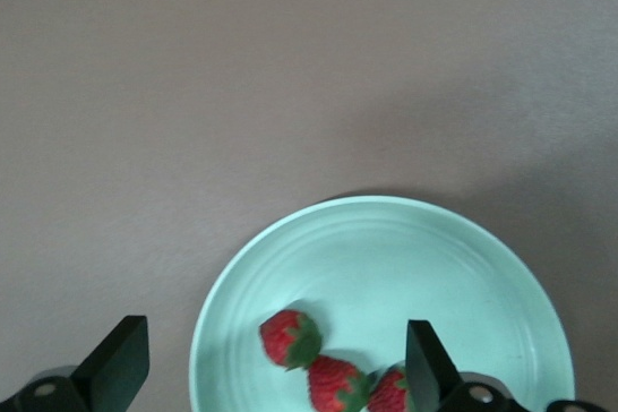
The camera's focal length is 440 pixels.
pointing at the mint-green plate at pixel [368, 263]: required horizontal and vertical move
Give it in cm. 5 cm to the right, 1 cm up.
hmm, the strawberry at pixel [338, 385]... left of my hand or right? Right.
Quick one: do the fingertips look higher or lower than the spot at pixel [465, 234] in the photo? Lower.
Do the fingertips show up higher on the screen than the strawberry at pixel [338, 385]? Yes.
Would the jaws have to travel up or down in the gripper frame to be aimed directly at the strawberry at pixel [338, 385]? Down.
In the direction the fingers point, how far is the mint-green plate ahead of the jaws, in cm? 9 cm.
